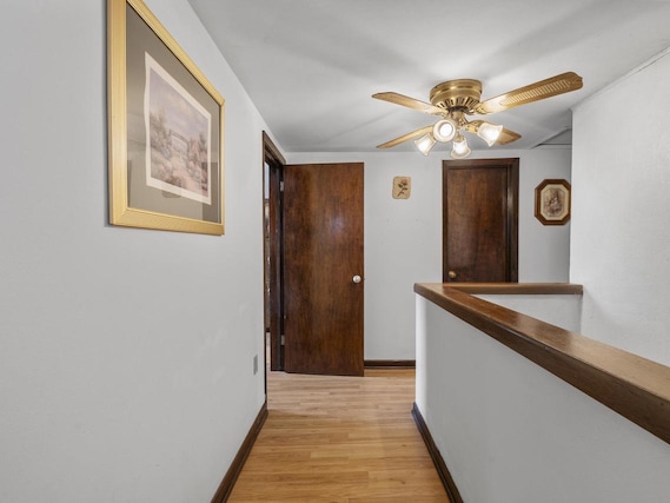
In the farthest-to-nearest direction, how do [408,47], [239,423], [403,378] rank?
[403,378] → [239,423] → [408,47]

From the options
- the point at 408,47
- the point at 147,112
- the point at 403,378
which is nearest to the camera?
the point at 147,112

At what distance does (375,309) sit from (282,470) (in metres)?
1.83

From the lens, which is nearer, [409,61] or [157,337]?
[157,337]

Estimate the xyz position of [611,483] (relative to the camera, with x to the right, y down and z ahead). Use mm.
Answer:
(517, 433, 611)

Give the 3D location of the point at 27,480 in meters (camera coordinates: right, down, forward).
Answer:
(-0.58, 0.43, 0.63)

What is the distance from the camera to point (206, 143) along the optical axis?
1.39 m

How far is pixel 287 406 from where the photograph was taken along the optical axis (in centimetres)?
251

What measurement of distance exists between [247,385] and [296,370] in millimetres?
1179

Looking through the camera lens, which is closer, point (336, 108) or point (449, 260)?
point (336, 108)

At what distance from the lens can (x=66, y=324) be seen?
28.3 inches

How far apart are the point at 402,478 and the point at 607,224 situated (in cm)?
192

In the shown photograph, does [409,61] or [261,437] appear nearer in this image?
[409,61]

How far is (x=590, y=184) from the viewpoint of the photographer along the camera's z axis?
215cm

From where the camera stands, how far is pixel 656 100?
5.44 feet

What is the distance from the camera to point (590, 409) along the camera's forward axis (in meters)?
0.67

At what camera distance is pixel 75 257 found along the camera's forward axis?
2.43ft

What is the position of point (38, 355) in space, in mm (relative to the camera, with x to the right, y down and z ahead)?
(-578, 202, 652)

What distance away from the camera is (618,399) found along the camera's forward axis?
1.88 feet

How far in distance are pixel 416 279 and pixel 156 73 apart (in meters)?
2.83

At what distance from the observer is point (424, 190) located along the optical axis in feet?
10.9

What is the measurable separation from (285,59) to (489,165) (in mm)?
2436

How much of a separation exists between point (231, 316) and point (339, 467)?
40.2 inches
